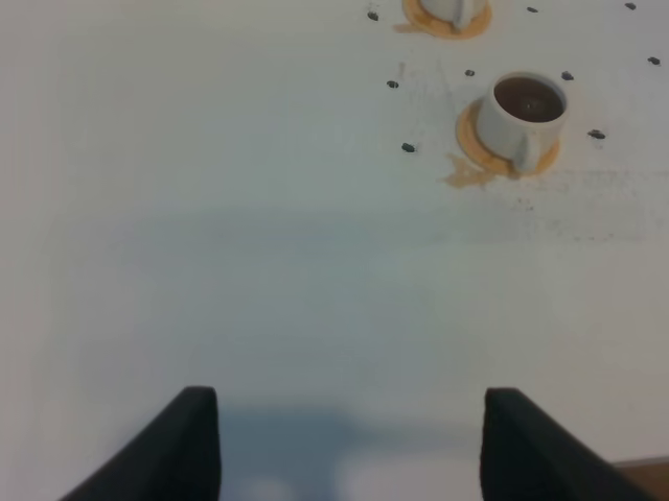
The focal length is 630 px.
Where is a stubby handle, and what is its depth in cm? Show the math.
Location: (528, 156)
Edges: (520, 172), (538, 135)
Size in pixels = √((538 - 520)² + (172 - 135)²) = 41 px
True size ≈ 2.8 cm
Distance from the camera = focal length · true size / size in pixels = 630 · 2.8 / 41 = 43.0 cm
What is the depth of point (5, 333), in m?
0.348
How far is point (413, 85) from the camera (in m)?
0.483
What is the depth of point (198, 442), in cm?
9.6
